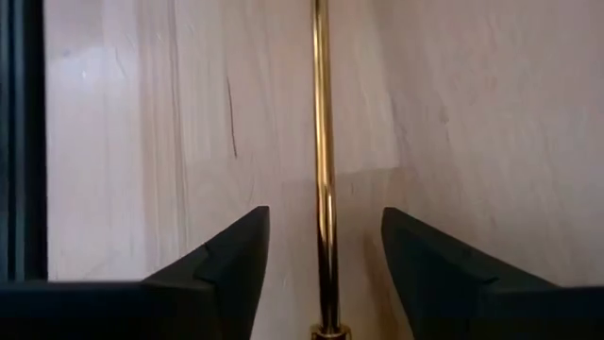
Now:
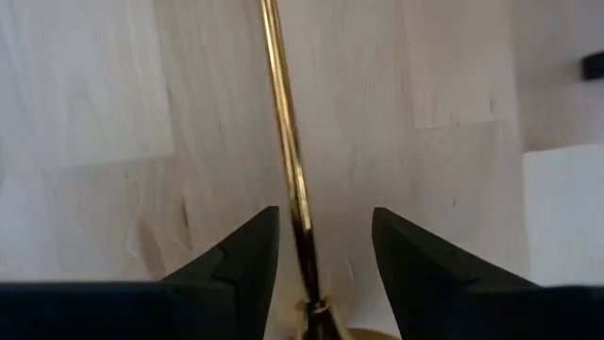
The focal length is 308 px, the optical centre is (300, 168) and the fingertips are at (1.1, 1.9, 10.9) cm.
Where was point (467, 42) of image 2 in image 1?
out of view
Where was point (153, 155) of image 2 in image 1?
[379, 167]
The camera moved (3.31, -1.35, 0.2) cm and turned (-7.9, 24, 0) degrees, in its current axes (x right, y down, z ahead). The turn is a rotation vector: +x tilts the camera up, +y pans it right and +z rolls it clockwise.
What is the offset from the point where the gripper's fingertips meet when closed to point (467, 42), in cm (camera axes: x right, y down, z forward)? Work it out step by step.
Match in image 1: out of view, so can't triangulate
Depth ≈ 12.6 cm
Right of the camera = (x − centre x) × depth ÷ focal length = (467 − 300) × 12.6 ÷ 308 = 6.8 cm
Down from the camera = (y − centre y) × depth ÷ focal length = (42 − 168) × 12.6 ÷ 308 = -5.2 cm
From the fingertips = (right, down, depth) − fingertips = (6.8, -5.2, 12.6) − (1.1, 1.9, 10.9) = (5.7, -7.1, 1.7) cm
If I closed now, would that point be between the fingertips? no
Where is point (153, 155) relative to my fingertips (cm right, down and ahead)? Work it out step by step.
Match in image 1: (379, 167)
Lens distortion: small
Corrected for the turn = (379, 167) rotated by (7.9, -24, 0) degrees = (248, 124)
Shift in x = 248 − 153 = 95 px
Pixels from centre = 248 − 300 = -52 px
Depth = (focal length × move right − pixels from centre × move ahead) ÷ shift = (308 × 3.31 − (-52) × 0.2) ÷ 95 = (1019.48 − (-10.4)) ÷ 95 = 1029.88 ÷ 95 = 10.8 cm
Right of the camera = (x − centre x) × depth ÷ focal length = (153 − 300) × 10.8 ÷ 308 = -5.2 cm
Down from the camera = (y − centre y) × depth ÷ focal length = (155 − 168) × 10.8 ÷ 308 = -0.5 cm
From the fingertips = (right, down, depth) − fingertips = (-5.2, -0.5, 10.8) − (1.1, 1.9, 10.9) = (-6.3, -2.4, -0.1) cm
If I closed now, would that point be between the fingertips? no
